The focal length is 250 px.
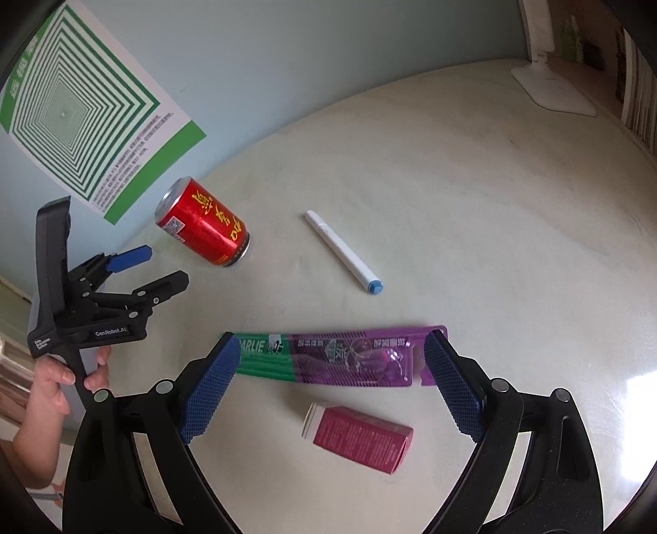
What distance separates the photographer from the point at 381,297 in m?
0.197

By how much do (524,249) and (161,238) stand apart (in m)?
0.622

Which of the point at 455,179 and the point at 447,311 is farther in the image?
the point at 455,179

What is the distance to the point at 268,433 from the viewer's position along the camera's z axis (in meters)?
0.182

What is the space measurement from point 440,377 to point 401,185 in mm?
197

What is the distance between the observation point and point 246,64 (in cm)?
31.1

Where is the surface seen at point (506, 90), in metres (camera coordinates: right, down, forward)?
(0.259, -0.264, 0.234)

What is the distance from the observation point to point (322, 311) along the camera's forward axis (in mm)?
215

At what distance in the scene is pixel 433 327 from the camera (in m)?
0.161

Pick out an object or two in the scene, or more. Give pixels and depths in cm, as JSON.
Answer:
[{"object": "toothbrush pack", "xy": [328, 355], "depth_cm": 18.9}, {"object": "tabletop", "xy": [492, 206], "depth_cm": 18.4}, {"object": "pink box", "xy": [357, 436], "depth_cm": 13.0}, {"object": "white pen", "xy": [342, 252], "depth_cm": 22.2}]

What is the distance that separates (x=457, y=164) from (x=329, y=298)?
0.185 m

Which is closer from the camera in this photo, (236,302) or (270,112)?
(236,302)

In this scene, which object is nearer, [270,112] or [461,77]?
[461,77]

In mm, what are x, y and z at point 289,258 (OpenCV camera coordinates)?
(-44, -9, 259)

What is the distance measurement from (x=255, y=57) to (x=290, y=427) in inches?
20.30

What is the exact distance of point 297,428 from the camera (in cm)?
17.5

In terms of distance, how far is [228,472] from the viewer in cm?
17.5

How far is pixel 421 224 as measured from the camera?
0.685 feet
